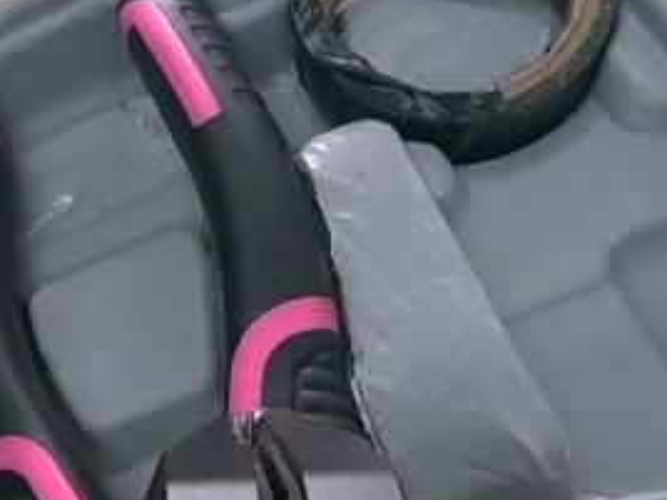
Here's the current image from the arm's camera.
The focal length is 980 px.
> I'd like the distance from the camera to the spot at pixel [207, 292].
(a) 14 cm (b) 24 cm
a
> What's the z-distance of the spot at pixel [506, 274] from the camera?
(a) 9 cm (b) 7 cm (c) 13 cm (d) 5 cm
c
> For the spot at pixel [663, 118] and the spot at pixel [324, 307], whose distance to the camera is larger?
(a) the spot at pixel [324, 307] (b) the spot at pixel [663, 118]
b
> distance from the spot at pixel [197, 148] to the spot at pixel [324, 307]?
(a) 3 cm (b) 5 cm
a
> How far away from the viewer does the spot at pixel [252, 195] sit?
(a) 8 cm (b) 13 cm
b
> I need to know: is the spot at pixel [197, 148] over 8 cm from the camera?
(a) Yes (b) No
a
